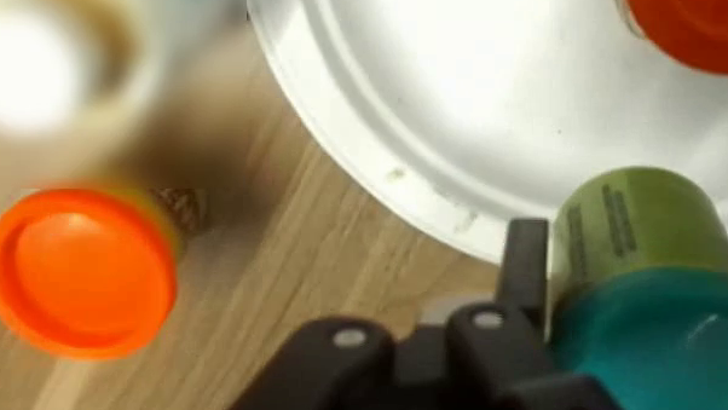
What's the distance from my viewpoint to the green tub at (688, 364)?
(1) 6.8 centimetres
(2) 3.3 centimetres
(3) 14.2 centimetres

(3) 14.2 centimetres

Tell me how far into the scene the surface at (339, 82) sits, measured from the camera.
(1) 6.9 centimetres
(2) 25.7 centimetres
(3) 13.3 centimetres

(2) 25.7 centimetres

how far apart the surface at (670, 154) and the green tub at (688, 364)
(1) 14.0 centimetres
(2) 9.6 centimetres

(1) 14.0 centimetres

Which object, the surface at (584, 289) or the surface at (670, 154), has more distance to the camera?
(1) the surface at (670, 154)
(2) the surface at (584, 289)

(1) the surface at (670, 154)

How far away from the viewer does the surface at (382, 156) sit?
(1) 10.6 centimetres
(2) 16.7 centimetres
(3) 26.4 centimetres

(3) 26.4 centimetres

The surface at (382, 156) from the surface at (546, 179), distance?
(1) 3.5 centimetres
(2) 5.4 centimetres

(2) 5.4 centimetres

What depth does the camera see the surface at (209, 397) at?
(1) 70.6 centimetres
(2) 34.1 centimetres

(2) 34.1 centimetres

